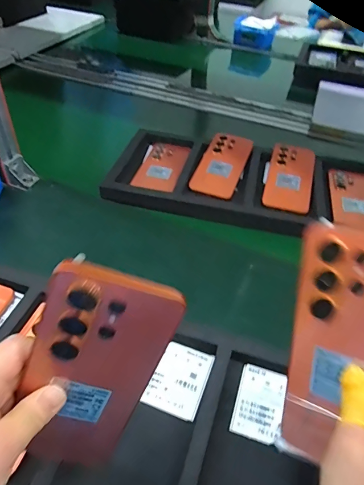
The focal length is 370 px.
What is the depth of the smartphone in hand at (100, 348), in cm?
24.0
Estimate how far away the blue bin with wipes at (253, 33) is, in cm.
127.4
